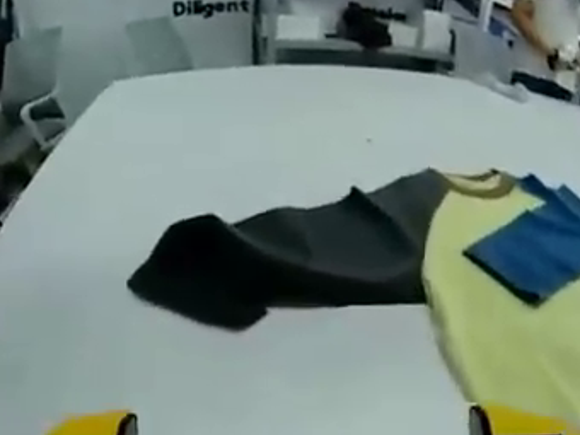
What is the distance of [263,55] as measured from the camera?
2.29 metres

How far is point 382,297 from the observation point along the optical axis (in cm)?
25.3

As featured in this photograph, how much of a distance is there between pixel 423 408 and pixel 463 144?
1.569ft

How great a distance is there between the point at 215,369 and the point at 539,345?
235 millimetres

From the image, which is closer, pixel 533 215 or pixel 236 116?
pixel 533 215

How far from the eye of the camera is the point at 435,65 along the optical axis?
2.51 metres

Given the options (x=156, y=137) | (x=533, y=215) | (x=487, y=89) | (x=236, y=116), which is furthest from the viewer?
(x=487, y=89)

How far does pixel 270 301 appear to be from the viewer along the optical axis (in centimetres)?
24.9

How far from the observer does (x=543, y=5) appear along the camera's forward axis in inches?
44.56

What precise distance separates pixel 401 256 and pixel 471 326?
8.4cm

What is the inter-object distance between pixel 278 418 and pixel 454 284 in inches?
6.87

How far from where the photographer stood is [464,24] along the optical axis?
2.04 metres

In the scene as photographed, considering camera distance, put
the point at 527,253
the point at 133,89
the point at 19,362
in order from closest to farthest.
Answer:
the point at 19,362, the point at 527,253, the point at 133,89

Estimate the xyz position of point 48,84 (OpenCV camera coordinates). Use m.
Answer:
(-1.197, -0.691, 1.424)

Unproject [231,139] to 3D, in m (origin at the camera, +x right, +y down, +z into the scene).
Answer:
(-0.083, -0.111, 0.500)

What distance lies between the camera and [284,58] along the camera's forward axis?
7.701ft

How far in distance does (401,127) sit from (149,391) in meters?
0.54

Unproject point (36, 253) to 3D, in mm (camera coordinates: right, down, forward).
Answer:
(-245, 28, 286)

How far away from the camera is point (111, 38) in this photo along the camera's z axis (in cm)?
200.6

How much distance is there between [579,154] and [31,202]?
1004 mm

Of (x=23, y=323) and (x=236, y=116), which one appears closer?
(x=23, y=323)

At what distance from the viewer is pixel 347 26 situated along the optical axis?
7.197 feet

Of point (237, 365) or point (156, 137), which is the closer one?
point (237, 365)
